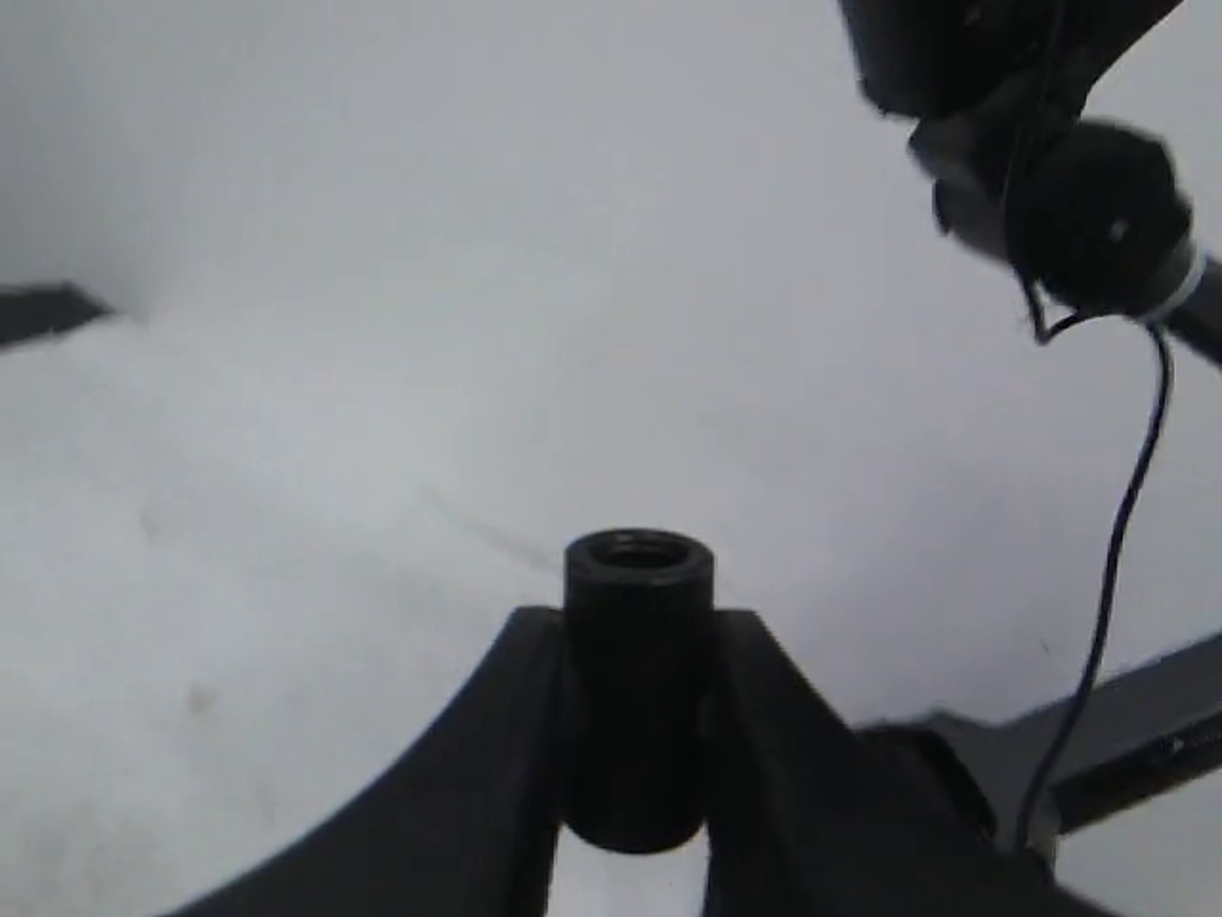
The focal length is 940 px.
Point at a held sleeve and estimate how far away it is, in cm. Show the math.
Location: (640, 717)
Opposite edges: (640, 530), (640, 853)
Size in the image = 853 − 530 = 323 px
Actual size ≈ 3.6 cm
Depth = focal length × actual size ÷ size in the image = 940 × 3.6 ÷ 323 = 10.5 cm
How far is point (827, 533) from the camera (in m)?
0.707
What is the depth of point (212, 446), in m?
0.652
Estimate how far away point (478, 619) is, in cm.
64.4
